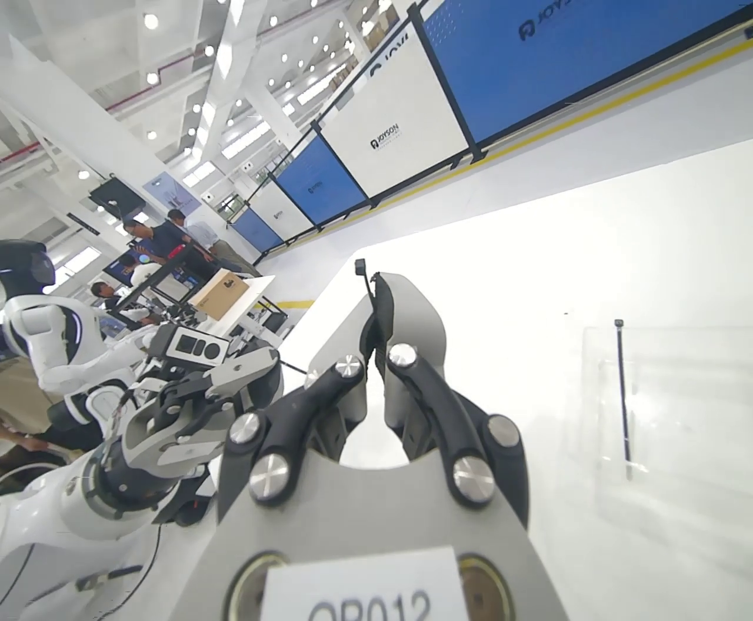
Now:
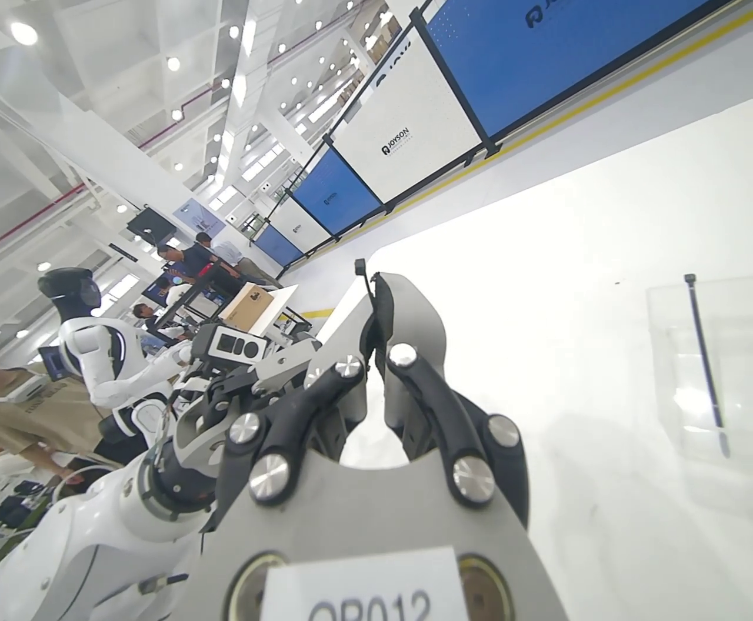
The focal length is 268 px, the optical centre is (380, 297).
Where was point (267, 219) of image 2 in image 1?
[247, 201]
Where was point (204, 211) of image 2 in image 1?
[178, 187]
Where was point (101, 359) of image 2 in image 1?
[53, 341]
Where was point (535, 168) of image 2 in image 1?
[515, 179]
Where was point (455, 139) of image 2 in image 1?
[443, 141]
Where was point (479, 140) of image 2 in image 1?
[466, 144]
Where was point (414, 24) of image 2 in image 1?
[411, 20]
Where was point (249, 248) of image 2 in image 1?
[226, 230]
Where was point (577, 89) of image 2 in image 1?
[560, 107]
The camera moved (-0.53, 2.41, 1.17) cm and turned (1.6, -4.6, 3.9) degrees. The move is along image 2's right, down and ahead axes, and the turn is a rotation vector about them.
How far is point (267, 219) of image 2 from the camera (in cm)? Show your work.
Match in image 1: (247, 201)
Lens distortion: small
Without the rotation = (247, 201) rotated by (-1.6, 4.6, -3.9) degrees = (268, 221)
Disparity in y = 221 - 219 = 2 px, too small to triangulate
Estimated depth ≈ 466.0 cm
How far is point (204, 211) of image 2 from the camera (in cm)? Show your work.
Match in image 1: (178, 187)
Lens distortion: small
Without the rotation = (178, 187) rotated by (-1.6, 4.6, -3.9) degrees = (205, 214)
Disparity in y = 214 - 211 = 3 px, too small to triangulate
Estimated depth ≈ 425.4 cm
